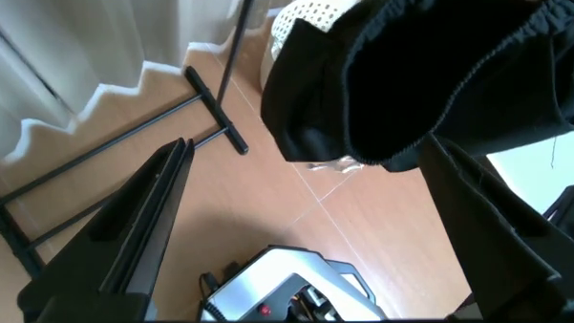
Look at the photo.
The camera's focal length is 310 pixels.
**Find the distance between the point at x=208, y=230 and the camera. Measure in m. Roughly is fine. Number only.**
1.12

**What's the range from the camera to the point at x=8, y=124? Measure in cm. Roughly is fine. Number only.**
87

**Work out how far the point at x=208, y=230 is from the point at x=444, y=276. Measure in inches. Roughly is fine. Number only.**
40

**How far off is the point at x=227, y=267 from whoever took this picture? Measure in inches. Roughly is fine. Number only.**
43

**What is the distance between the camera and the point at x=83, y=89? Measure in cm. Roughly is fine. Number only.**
100

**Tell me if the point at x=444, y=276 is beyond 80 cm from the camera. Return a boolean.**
true

